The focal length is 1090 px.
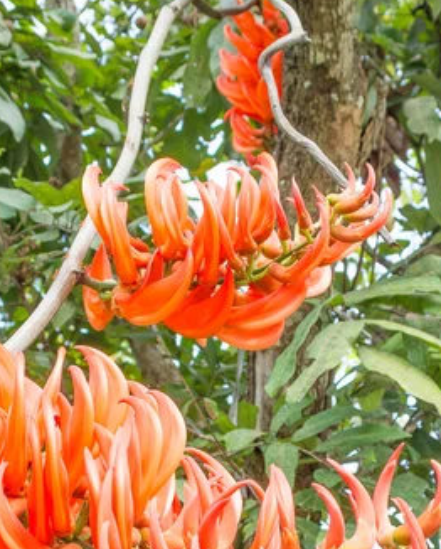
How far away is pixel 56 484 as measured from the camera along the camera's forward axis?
71 cm

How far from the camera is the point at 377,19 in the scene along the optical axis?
103 inches

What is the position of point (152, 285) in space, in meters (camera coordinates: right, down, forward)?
(-0.06, 0.01, 0.91)

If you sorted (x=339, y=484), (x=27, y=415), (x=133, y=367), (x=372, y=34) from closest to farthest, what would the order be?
(x=27, y=415) < (x=339, y=484) < (x=372, y=34) < (x=133, y=367)

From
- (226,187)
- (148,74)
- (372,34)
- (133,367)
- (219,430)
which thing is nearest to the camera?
(226,187)

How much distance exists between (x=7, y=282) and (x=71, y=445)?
1.32 m

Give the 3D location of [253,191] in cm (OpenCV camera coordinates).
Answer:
(3, -7, 93)

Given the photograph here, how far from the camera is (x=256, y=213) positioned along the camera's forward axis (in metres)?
0.93

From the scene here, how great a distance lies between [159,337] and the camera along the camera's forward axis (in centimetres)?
214

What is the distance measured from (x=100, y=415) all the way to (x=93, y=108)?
2.00m

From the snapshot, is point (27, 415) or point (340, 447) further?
point (340, 447)

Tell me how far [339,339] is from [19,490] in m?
0.73

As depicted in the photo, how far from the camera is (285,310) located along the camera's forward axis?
96 centimetres

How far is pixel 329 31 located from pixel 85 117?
98 centimetres

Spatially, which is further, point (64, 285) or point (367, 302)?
point (367, 302)

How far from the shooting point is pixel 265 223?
93 centimetres

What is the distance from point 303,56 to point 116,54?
1.32m

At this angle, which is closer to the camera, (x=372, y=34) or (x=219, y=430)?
(x=219, y=430)

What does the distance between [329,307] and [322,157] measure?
0.52 meters

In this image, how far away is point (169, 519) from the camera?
0.77 m

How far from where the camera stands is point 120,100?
3.06 meters

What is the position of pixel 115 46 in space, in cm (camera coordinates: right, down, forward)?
(-32, -69, 325)

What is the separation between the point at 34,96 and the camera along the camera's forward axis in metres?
2.59
